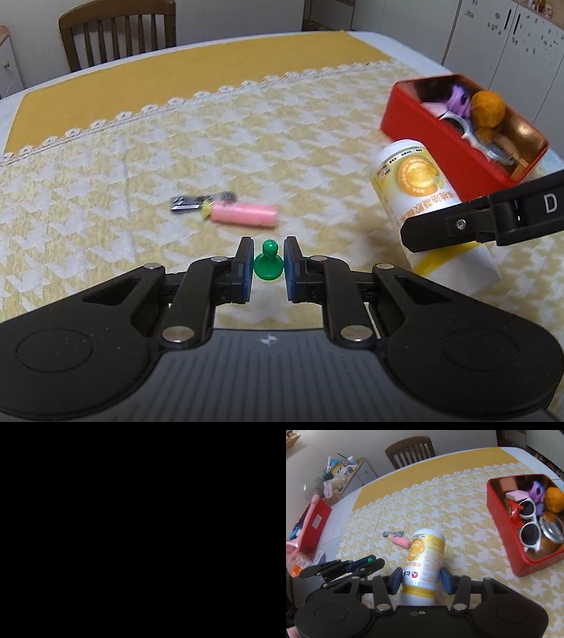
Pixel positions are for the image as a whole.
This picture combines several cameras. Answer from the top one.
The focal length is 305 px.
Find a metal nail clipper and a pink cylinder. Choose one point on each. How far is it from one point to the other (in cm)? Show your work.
Metal nail clipper: pixel (190, 203), depth: about 25.1 cm
Pink cylinder: pixel (242, 214), depth: about 24.0 cm
Offset across the image: about 4.7 cm
Depth offset = 25.1 - 24.0 = 1.1 cm
Distance = sqrt(offset across the image^2 + depth offset^2) = sqrt(4.7^2 + 1.1^2) = 4.8 cm
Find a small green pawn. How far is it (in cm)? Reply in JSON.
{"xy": [268, 262], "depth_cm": 14.5}
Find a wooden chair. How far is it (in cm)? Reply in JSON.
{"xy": [119, 28], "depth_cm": 92.3}
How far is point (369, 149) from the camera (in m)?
0.33
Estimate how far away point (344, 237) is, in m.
0.24
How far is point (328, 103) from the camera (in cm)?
39.6
